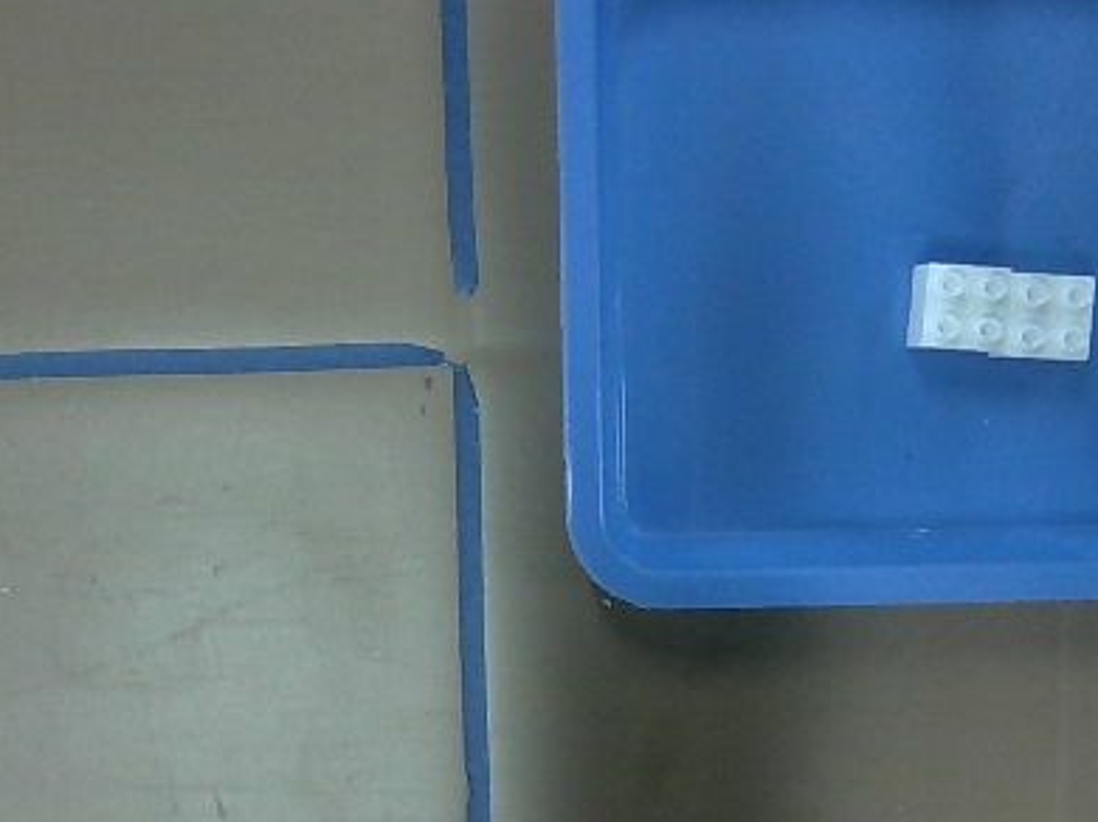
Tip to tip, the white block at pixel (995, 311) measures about 6.8 cm.
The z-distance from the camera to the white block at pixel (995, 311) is 49.5 cm.
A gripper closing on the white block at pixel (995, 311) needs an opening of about 3.3 cm.
